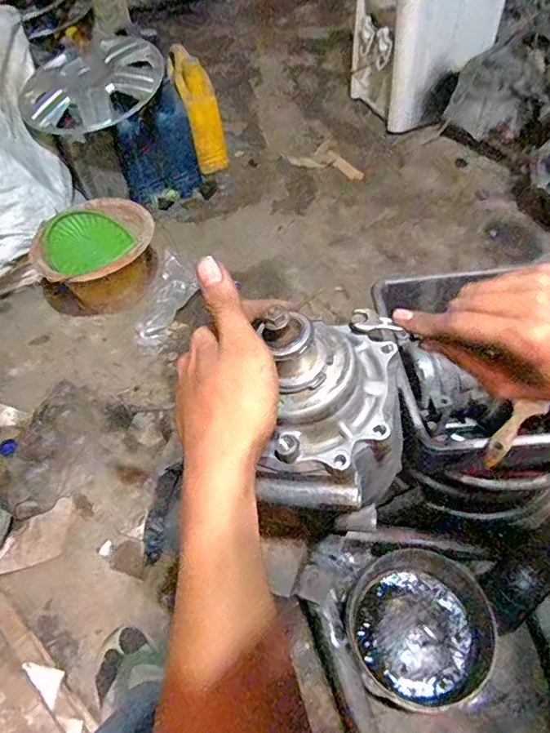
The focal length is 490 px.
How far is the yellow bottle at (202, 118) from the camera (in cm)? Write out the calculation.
Edges: (179, 44), (220, 171)
Real size ≈ 36.3 cm
Apparent size = √((220 - 179)² + (171 - 44)²) = 133 px
Depth = focal length · real size / apparent size = 490 · 36.3 / 133 = 133.7 cm
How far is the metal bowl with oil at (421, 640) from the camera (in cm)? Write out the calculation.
Edges: (422, 548), (422, 714)
Real size ≈ 23.1 cm
Apparent size = 714 - 548 = 166 px
Depth = focal length · real size / apparent size = 490 · 23.1 / 166 = 68.2 cm
